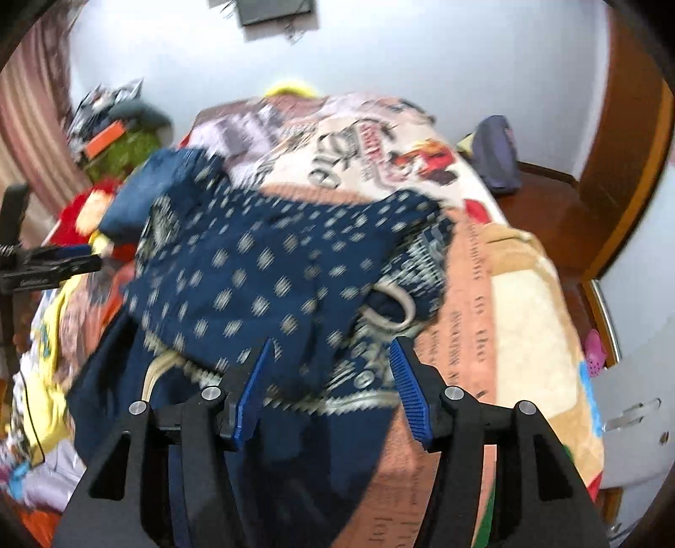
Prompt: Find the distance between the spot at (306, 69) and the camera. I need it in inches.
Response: Roughly 42.4 inches.

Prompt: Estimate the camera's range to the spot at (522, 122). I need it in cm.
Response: Roughly 107.4 centimeters.

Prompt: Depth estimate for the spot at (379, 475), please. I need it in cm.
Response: Roughly 15.1 centimeters.

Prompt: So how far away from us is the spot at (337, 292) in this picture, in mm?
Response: Roughly 228 millimeters.

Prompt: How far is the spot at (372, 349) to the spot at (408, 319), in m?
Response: Roughly 0.053 meters.

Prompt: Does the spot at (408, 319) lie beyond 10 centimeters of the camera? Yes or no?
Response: Yes.

